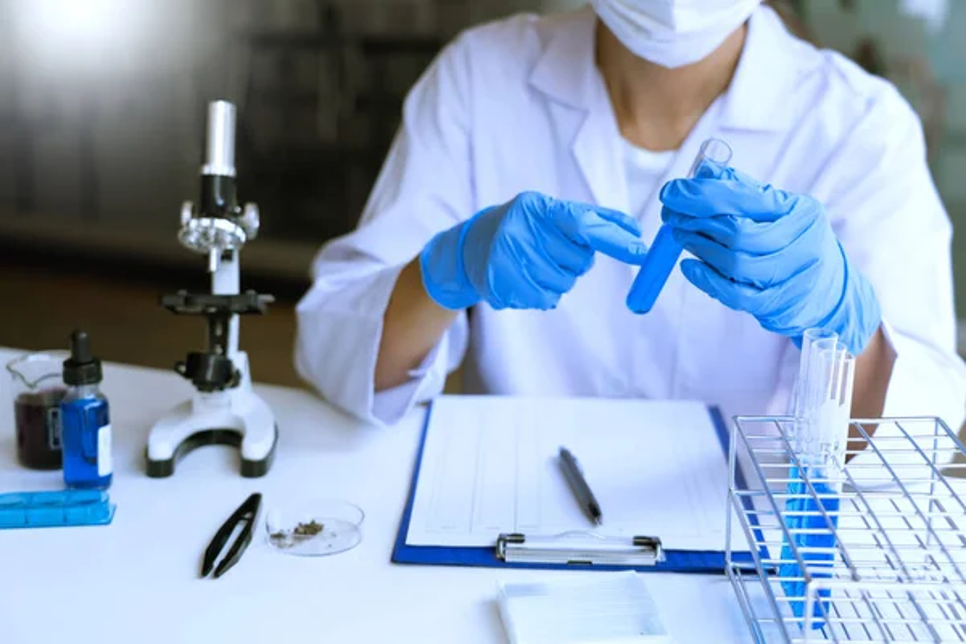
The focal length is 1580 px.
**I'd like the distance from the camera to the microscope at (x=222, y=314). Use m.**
About 1.131 meters from the camera.

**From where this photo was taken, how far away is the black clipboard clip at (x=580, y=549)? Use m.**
Estimated at 1.002 meters.

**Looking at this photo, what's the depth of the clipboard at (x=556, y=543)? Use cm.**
It's 100.8 centimeters away.

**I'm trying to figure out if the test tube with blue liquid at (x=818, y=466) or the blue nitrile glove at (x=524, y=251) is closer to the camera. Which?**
The test tube with blue liquid is nearer.

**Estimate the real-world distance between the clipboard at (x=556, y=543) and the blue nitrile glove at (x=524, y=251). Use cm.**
Roughly 21.3 centimeters in a straight line.

